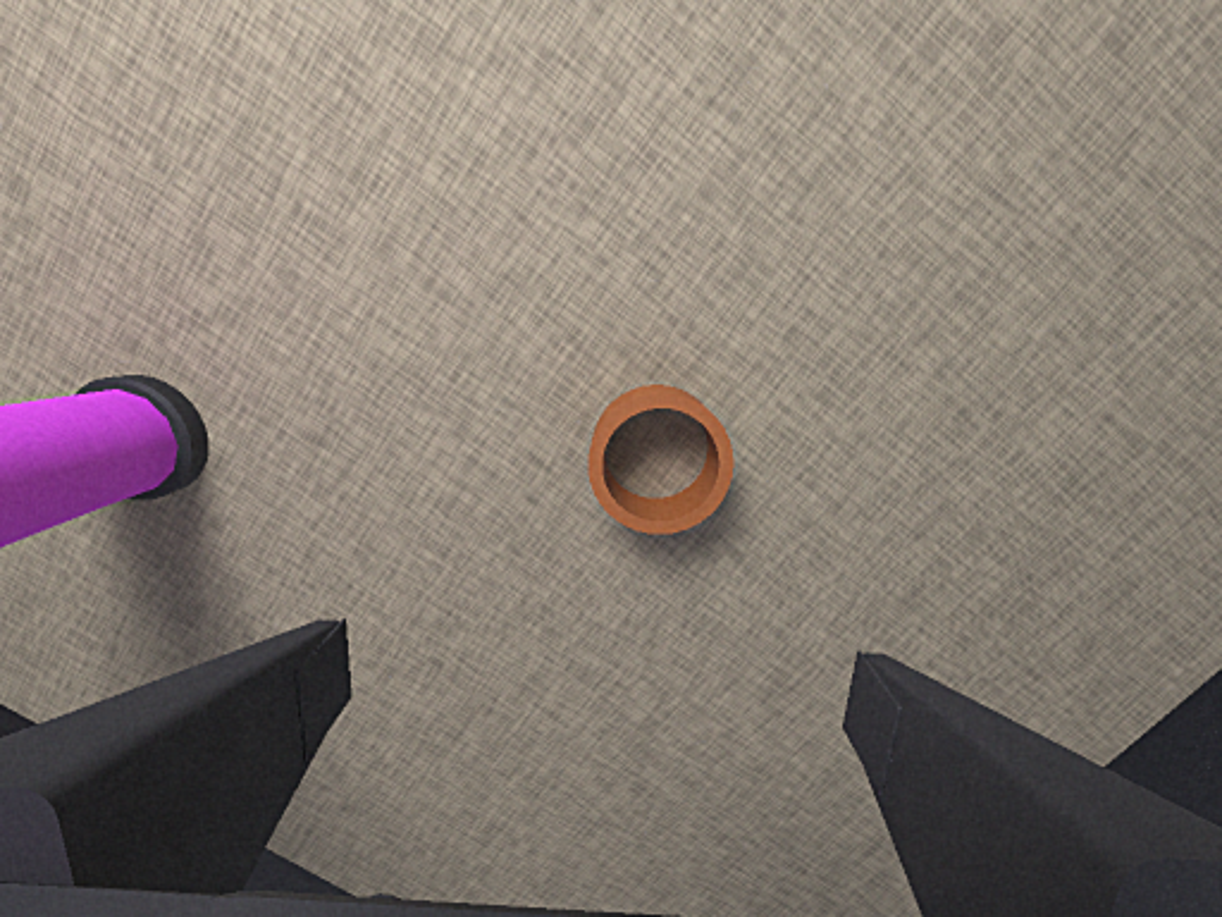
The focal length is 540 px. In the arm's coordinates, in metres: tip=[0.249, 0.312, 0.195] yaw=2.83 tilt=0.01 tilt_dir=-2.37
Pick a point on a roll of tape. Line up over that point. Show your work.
Roll of tape: at (674, 505)
Going straight down, the gripper lands at: (612, 427)
Error right in the picture ≈ 0.047 m
Error up in the picture ≈ -0.059 m
Picture right, in the arm's axes = (cos(yaw), sin(yaw)) = (cos(2.83), sin(2.83)) = (-0.952, 0.307)
Picture up, in the arm's axes = (-sin(yaw), cos(yaw)) = (-0.307, -0.952)
Move = error right · picture right + error up · picture up = 0.047 · (-0.952, 0.307) + (-0.059) · (-0.307, -0.952) = (-0.027, 0.071) m
Target = tip + move = (0.249, 0.312) + (-0.027, 0.071) = (0.222, 0.383) m
Distance to move = √((-0.027)² + 0.071²) = 0.076 m
Lined up before moving (within 0.02 m)? 0.076 ≥ 0.02, so no
